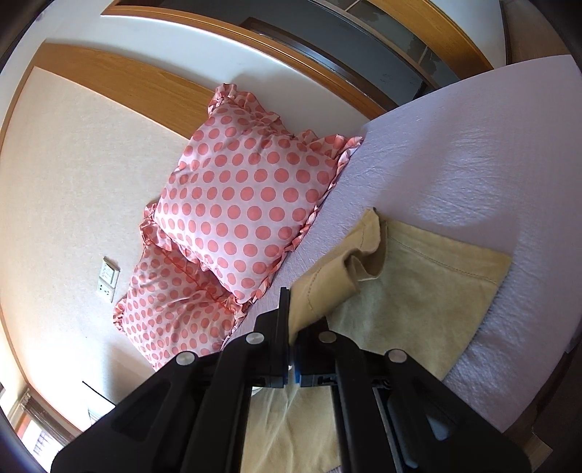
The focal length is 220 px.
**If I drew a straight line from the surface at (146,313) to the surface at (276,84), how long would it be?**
I'd say 80.3 cm.

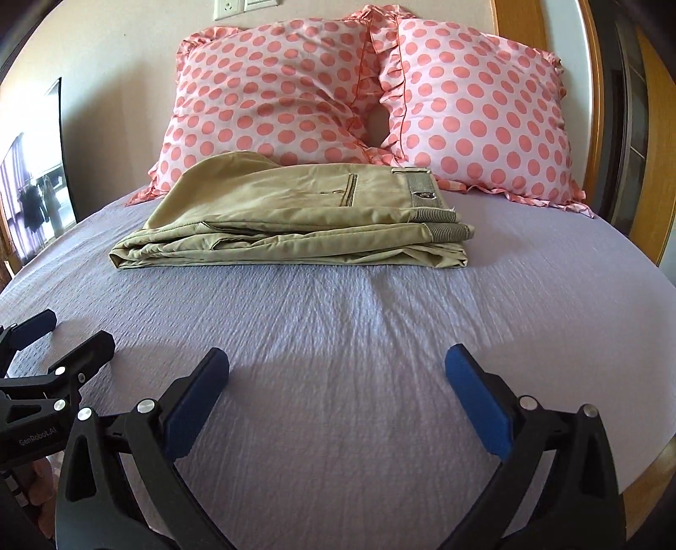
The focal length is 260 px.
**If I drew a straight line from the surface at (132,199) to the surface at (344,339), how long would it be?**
I'd say 55.9 cm.

